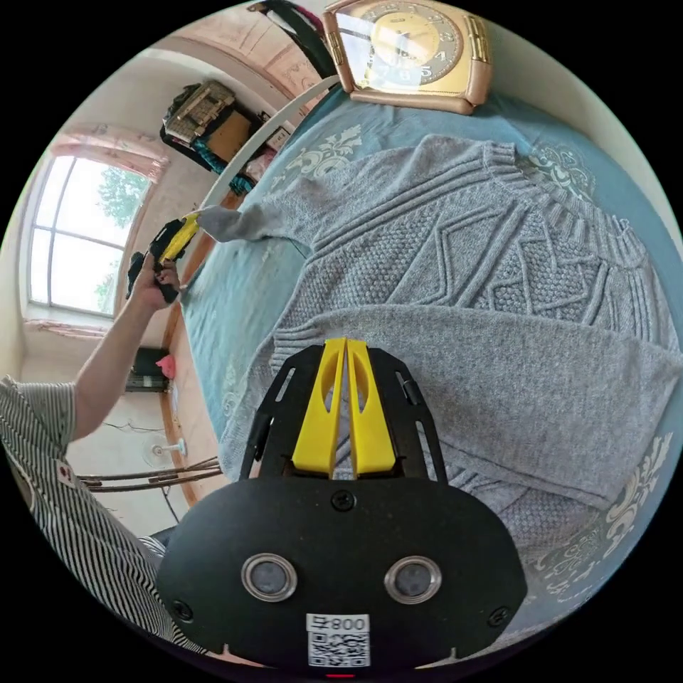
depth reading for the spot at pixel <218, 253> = 22 in
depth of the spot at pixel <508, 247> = 6 in
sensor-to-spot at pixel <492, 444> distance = 6 in
